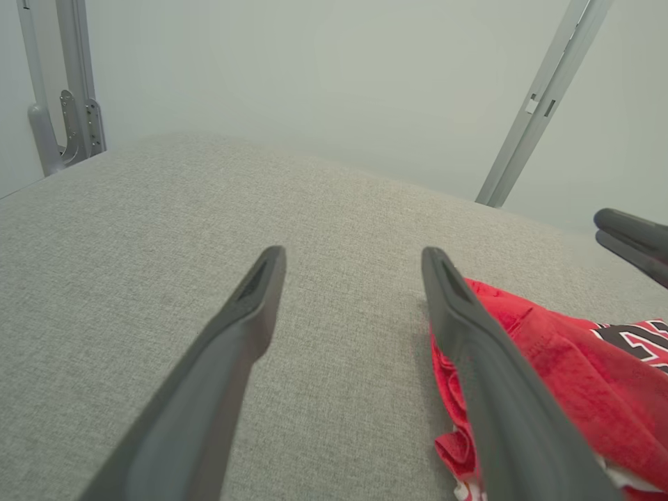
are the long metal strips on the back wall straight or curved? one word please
straight
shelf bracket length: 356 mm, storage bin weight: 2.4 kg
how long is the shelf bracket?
the shelf bracket is 356 mm long.
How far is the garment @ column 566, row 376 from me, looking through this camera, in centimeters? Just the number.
18.5
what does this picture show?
a gripper's two dark fingers reach over a speckled grey surface with a crumpled red cloth on the right and a pale wall behind.
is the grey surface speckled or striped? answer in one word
speckled
